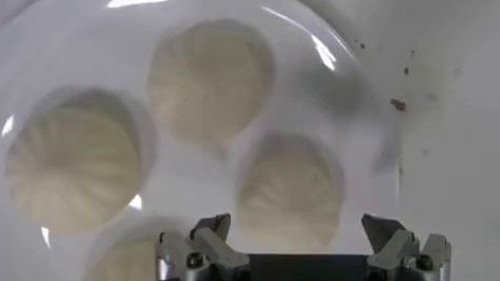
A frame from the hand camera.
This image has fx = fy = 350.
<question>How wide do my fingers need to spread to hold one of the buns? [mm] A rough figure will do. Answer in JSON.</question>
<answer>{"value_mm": 85}</answer>
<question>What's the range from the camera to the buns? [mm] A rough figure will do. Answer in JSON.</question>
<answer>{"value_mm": 260}</answer>
